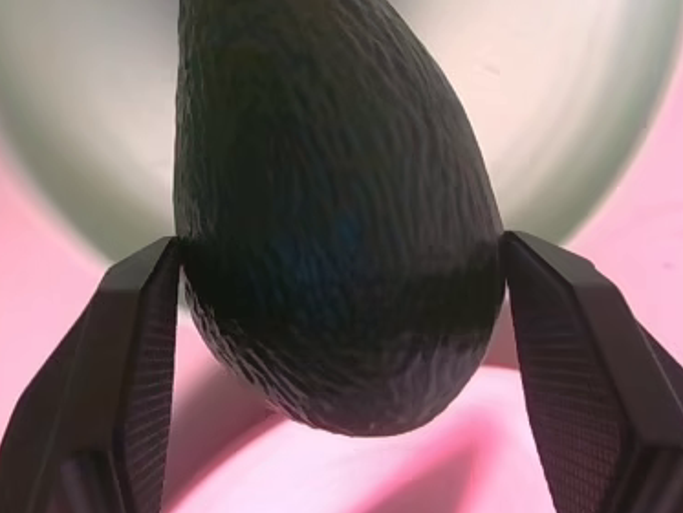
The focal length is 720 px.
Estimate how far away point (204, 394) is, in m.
0.20
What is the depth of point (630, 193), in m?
0.23
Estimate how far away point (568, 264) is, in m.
0.12
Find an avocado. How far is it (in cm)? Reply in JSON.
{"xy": [337, 211], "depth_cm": 11.1}
